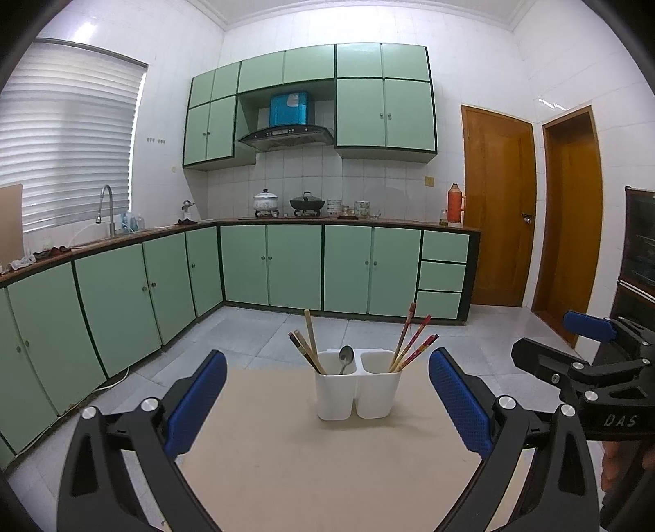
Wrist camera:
Q: Please give distance of point (x=344, y=299) from the range hood @ (x=286, y=135).
A: I get 1.42m.
Q: Say how much deeper the black wok @ (x=307, y=203) sits than the beige table @ (x=286, y=470).
A: Estimated 1.71m.
Q: From the beige table @ (x=286, y=470), how far is the dark counter @ (x=368, y=222)?
A: Roughly 1.66m.
